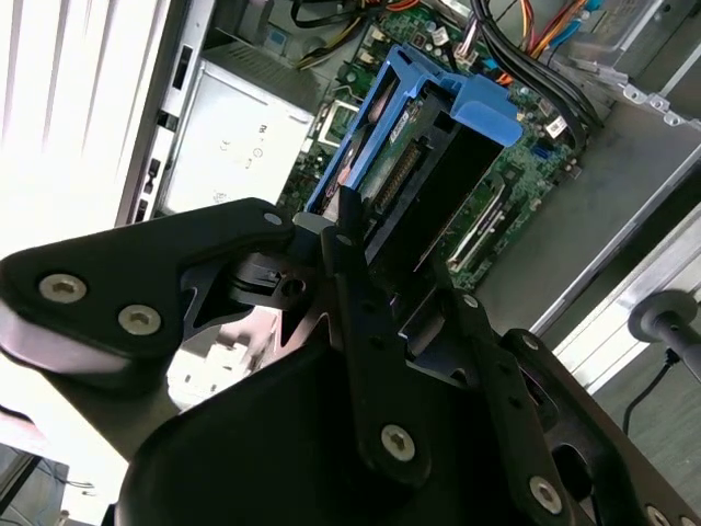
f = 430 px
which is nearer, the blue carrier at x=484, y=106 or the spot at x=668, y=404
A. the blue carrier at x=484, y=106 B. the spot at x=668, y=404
A
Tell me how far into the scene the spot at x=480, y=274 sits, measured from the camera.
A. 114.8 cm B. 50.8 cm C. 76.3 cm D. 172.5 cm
B
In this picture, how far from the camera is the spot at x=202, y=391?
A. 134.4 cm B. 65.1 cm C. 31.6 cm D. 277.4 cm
B
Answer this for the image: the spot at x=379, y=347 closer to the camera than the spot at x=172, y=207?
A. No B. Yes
B
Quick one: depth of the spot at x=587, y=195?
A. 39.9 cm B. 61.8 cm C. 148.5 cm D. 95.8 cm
A
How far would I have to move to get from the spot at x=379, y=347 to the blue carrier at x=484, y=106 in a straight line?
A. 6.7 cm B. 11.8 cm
A
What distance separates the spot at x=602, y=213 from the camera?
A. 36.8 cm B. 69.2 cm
A
